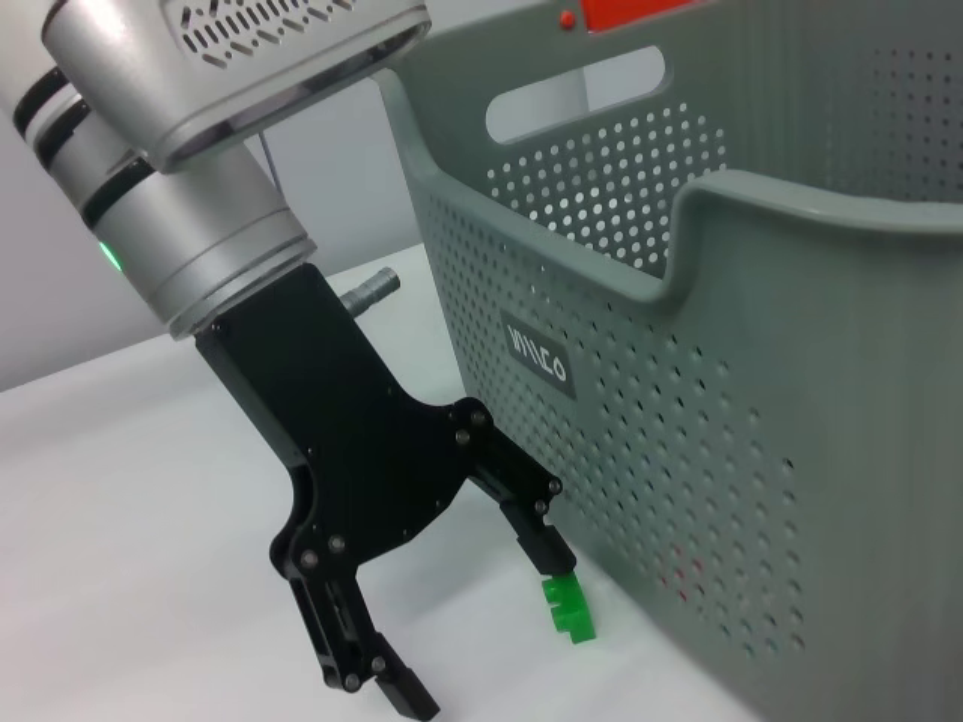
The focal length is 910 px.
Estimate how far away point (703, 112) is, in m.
0.520
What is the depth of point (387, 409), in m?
0.300
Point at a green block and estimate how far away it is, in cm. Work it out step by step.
Pixel: (569, 606)
Endpoints: (560, 578), (580, 643)
Size in pixels = sqrt((580 - 560)**2 + (643 - 578)**2) = 68 px
Real size ~ 2.5 cm
Distance = focal length * real size / size in pixels = 910 * 2.5 / 68 = 33.5 cm
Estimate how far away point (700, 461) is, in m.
0.257
